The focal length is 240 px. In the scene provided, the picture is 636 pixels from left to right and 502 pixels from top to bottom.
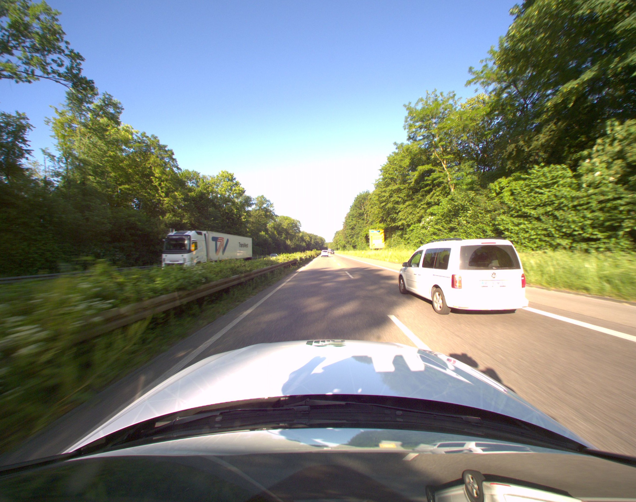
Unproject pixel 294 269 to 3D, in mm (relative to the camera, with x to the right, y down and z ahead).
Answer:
(-2291, 1583, 19709)

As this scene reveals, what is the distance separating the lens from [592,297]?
7.27 meters

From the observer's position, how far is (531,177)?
550 inches

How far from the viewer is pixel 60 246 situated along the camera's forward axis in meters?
17.5

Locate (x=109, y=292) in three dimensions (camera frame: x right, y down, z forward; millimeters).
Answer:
(-3005, 598, 3359)

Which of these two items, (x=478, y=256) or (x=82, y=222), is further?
(x=82, y=222)

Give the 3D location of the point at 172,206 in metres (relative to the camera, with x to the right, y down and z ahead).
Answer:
(-24.04, -6.80, 38.24)

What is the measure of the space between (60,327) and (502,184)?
848 inches

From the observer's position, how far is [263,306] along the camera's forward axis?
21.7 ft

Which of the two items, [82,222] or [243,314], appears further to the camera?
[82,222]

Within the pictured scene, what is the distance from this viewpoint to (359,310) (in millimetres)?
6168

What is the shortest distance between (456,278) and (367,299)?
307 centimetres

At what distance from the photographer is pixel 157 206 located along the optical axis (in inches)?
1388

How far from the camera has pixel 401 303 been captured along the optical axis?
268 inches

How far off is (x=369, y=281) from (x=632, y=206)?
10.5 metres

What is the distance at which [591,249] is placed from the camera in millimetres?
10002

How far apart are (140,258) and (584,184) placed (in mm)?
33702

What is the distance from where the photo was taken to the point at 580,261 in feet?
30.5

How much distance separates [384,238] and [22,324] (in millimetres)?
51786

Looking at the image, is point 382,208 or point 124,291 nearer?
point 124,291

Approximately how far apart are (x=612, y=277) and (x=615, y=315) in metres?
2.84

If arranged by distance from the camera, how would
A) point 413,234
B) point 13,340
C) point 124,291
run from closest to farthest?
1. point 13,340
2. point 124,291
3. point 413,234

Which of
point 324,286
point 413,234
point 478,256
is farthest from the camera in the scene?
point 413,234
